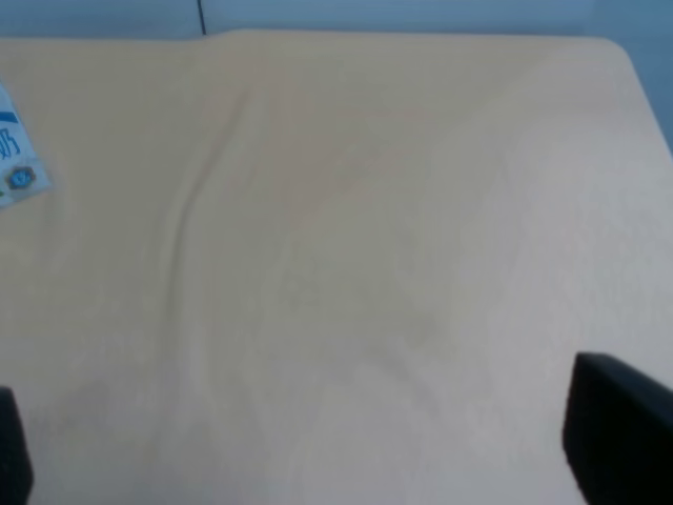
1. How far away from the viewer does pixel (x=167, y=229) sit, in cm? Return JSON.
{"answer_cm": 48.5}
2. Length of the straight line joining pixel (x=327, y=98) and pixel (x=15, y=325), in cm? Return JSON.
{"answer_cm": 31.5}
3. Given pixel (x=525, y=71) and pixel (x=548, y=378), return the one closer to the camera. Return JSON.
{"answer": "pixel (x=548, y=378)"}
